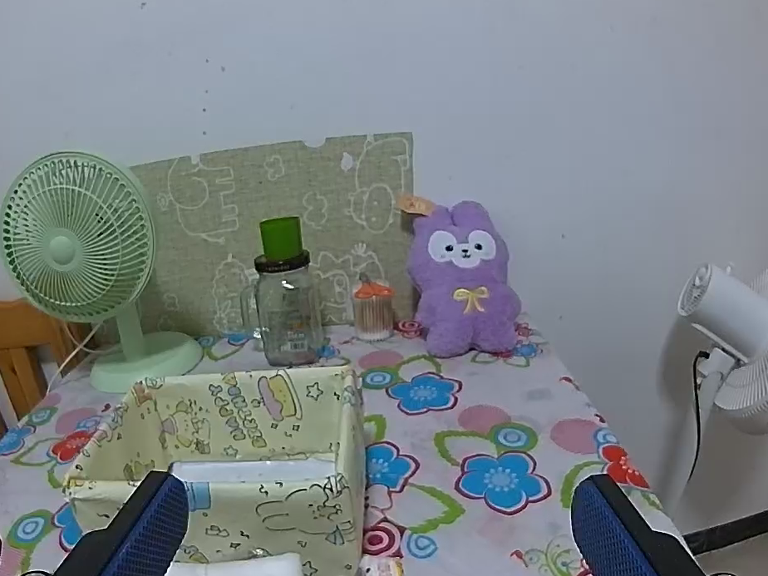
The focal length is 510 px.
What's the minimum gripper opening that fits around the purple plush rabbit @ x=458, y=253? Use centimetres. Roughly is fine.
12
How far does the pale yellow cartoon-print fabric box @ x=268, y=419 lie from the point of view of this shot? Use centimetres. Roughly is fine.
43
